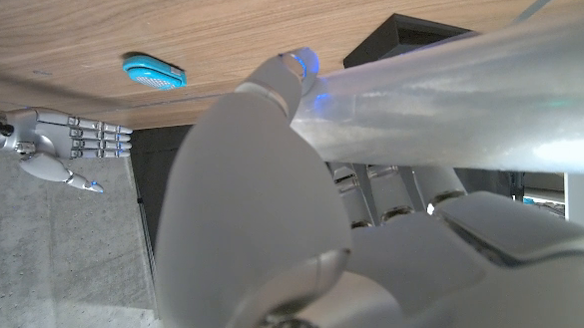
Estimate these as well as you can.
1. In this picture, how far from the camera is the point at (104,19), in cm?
Estimated at 27.6 centimetres.
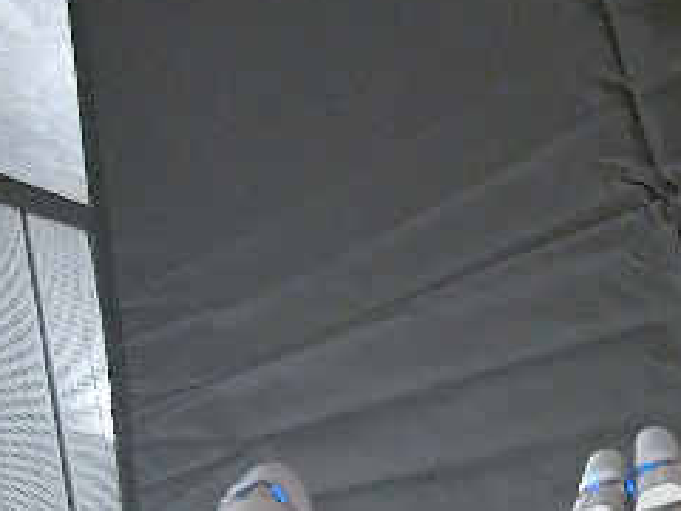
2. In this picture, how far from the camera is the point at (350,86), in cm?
Estimated at 85.1 centimetres.
